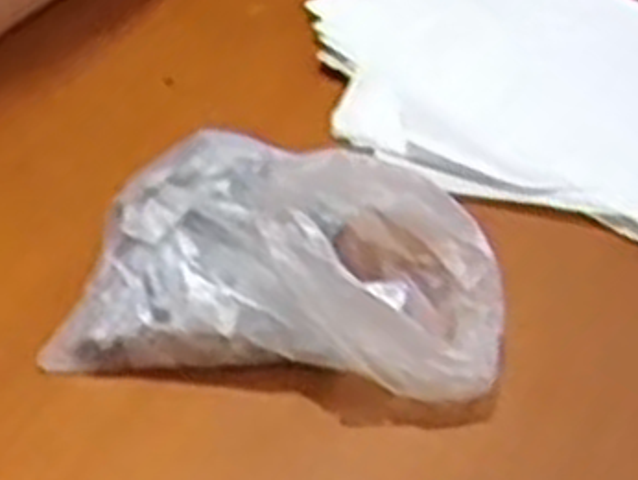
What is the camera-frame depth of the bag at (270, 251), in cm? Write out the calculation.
Opposite edges: (42, 347), (496, 382)
True size across the view ≈ 29.4 cm
Size in pixels = √((496 - 42)² + (382 - 347)²) = 455 px
Focal length ≈ 1350 px
Distance = focal length × true size / size in pixels = 1350 × 29.4 / 455 = 87.2 cm
